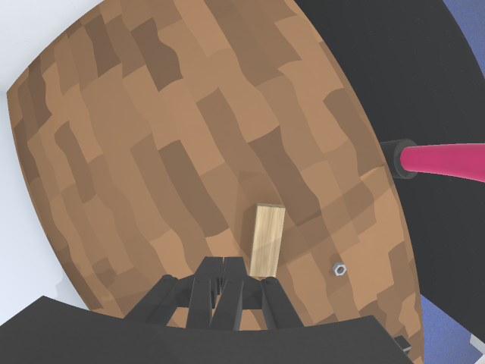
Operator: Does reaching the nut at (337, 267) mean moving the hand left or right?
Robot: right
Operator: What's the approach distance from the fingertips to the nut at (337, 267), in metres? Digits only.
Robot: 0.305
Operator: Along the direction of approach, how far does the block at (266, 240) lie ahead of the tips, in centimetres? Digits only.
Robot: 28.5
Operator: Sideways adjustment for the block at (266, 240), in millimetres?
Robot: right: 55
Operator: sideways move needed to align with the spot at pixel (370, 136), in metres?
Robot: right: 0.285
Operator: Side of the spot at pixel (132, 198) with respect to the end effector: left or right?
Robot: left
